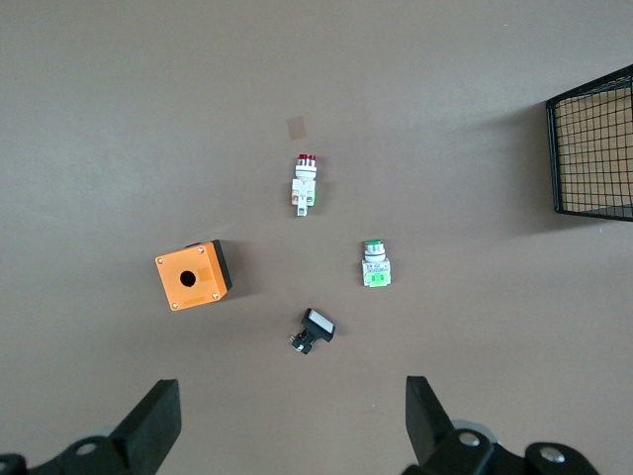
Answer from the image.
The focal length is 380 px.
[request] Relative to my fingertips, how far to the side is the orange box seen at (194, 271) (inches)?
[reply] Approximately 6.1 in left.
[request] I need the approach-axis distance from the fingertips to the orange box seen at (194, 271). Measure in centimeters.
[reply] Roughly 34.0 cm ahead of the tips.
